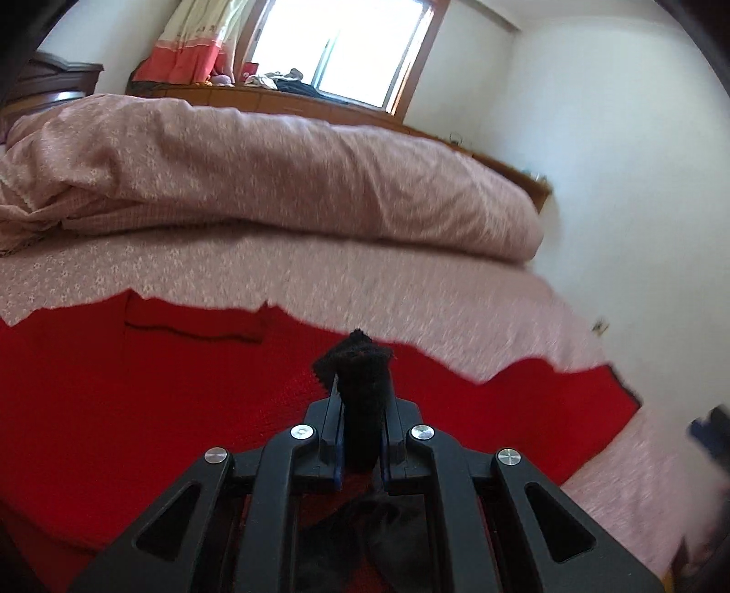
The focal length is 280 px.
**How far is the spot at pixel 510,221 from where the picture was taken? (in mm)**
about 576 millimeters

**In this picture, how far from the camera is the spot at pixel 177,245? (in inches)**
about 11.9 inches

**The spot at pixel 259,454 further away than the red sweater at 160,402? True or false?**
false

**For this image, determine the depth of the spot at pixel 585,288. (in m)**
about 1.261 meters

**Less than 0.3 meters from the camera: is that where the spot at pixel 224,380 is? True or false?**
true

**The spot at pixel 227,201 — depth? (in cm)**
about 31.4 centimeters

